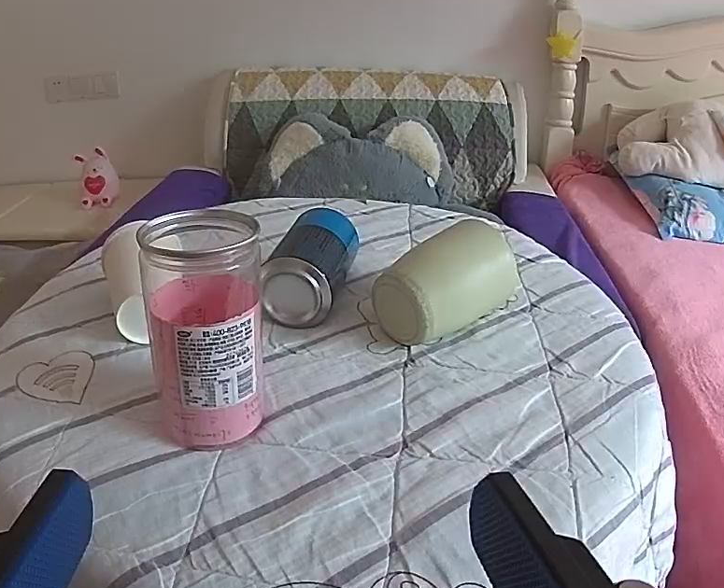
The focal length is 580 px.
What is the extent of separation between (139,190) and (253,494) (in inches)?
53.18

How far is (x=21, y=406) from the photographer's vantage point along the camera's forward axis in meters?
0.353

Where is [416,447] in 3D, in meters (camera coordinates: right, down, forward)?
(0.034, 0.093, 0.343)

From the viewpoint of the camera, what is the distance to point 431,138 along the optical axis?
1.207 meters

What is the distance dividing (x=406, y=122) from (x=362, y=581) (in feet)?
3.516

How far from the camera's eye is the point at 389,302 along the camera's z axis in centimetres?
43.9

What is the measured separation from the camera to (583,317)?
49.2 cm

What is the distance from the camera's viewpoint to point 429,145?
1.209 m

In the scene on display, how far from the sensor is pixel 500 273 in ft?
1.490

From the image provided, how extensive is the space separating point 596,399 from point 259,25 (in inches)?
51.95

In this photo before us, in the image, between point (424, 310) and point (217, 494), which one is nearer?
point (217, 494)

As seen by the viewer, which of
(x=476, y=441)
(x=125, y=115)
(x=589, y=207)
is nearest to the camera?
(x=476, y=441)

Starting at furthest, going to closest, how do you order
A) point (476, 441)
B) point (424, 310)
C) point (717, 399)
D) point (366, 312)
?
point (717, 399), point (366, 312), point (424, 310), point (476, 441)

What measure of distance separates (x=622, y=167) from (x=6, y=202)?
168.7cm

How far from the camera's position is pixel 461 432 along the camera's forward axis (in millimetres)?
355

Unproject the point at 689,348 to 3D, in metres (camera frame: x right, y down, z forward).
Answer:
(0.477, 0.070, 0.733)

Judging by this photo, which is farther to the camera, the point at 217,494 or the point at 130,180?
the point at 130,180

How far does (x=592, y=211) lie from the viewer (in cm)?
116.9

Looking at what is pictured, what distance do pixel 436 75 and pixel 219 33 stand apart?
576 mm

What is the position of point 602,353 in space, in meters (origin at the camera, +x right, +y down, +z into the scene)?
(0.197, 0.045, 0.441)

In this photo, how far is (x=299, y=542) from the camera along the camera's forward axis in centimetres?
27.7

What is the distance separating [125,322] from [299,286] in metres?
0.138

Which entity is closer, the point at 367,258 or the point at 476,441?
the point at 476,441
